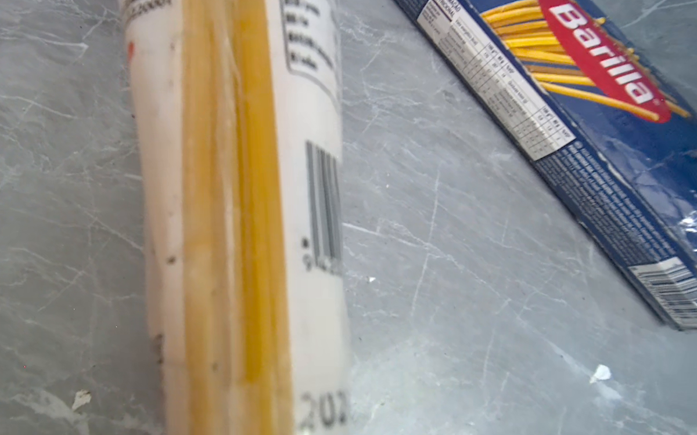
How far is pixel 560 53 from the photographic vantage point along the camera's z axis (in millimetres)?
217

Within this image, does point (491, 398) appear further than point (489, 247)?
No

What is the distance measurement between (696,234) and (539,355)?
85mm

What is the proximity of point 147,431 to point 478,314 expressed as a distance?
0.531 feet

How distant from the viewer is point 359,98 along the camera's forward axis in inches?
8.54

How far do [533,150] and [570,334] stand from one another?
0.299 ft

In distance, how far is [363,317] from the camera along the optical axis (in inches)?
7.37

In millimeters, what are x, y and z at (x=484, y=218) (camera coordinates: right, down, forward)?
(68, 1, 226)

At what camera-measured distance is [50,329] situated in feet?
0.45

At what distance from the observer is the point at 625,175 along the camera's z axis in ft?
0.72

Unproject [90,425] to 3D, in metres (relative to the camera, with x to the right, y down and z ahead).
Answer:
(-0.102, 0.078, 0.135)

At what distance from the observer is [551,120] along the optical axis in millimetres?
221

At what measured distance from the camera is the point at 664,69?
1.009ft

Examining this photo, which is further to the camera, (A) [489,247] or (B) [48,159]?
(A) [489,247]

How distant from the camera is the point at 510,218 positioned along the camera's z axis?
232 mm

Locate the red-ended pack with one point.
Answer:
(239,192)

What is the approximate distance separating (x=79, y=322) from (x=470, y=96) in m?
0.23

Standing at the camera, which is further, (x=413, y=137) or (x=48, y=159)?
(x=413, y=137)
